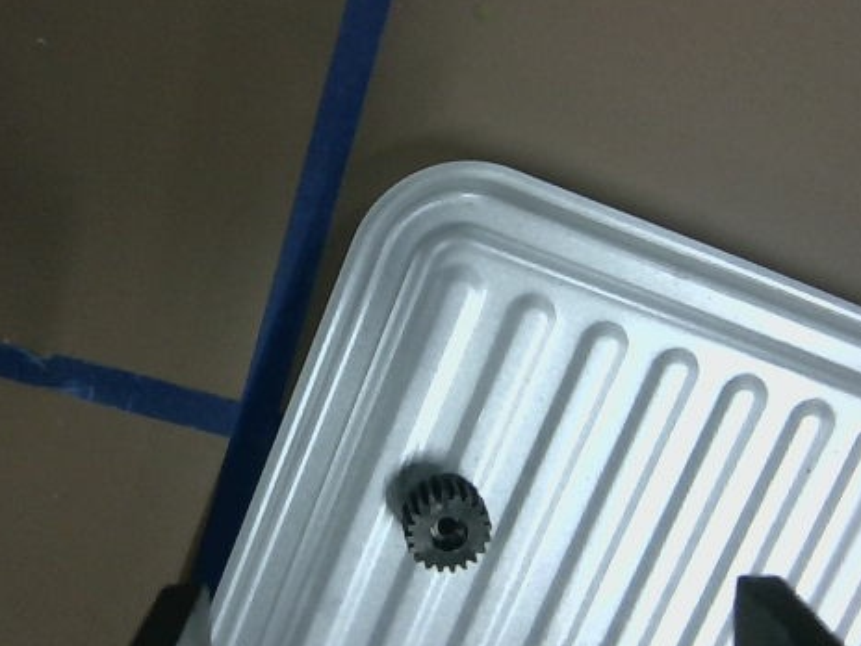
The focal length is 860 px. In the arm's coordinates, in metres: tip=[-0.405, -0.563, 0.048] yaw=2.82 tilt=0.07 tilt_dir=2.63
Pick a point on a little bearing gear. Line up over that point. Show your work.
Little bearing gear: at (446, 520)
Spot straight below the gripper: (439, 503)
Gap right in the picture ≈ 0.002 m
Gap up in the picture ≈ -0.007 m
Picture right, in the arm's axes = (cos(yaw), sin(yaw)) = (cos(2.82), sin(2.82)) = (-0.949, 0.316)
Picture up, in the arm's axes = (-sin(yaw), cos(yaw)) = (-0.316, -0.949)
Move = gap right × picture right + gap up × picture up = 0.002 × (-0.949, 0.316) + (-0.007) × (-0.316, -0.949) = (0.000, 0.007) m
New position = tip + move = (-0.405, -0.563) + (0.000, 0.007) = (-0.405, -0.556) m
Length of the move = √(0.000² + 0.007²) = 0.007 m
Lined up before moving (within 0.02 m)? 0.007 < 0.02, so yes
